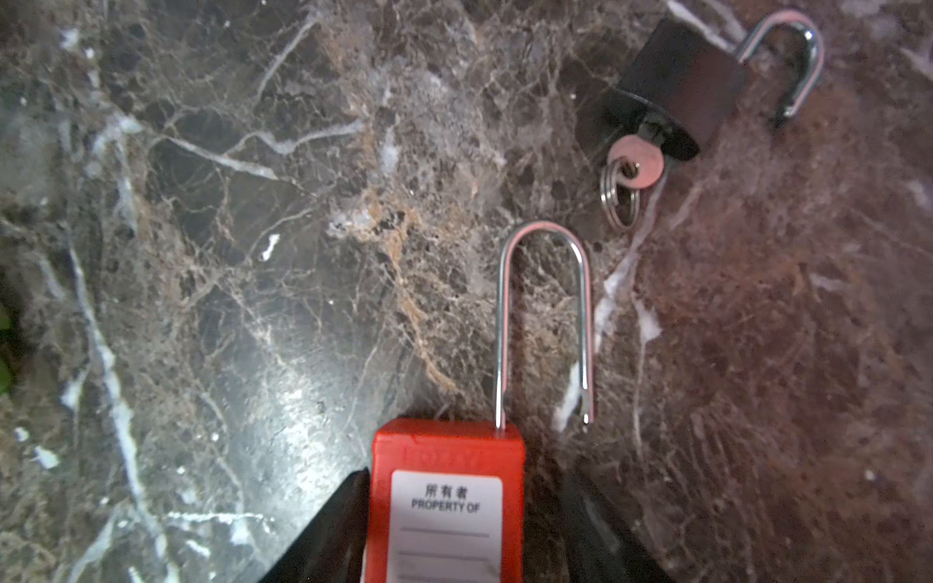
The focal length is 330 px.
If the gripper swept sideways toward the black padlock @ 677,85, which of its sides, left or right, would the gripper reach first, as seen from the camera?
left

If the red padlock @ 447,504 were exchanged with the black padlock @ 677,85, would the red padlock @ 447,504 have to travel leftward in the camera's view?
no

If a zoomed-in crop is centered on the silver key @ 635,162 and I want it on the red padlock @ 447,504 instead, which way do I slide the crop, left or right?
left

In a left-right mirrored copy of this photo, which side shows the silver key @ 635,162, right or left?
left

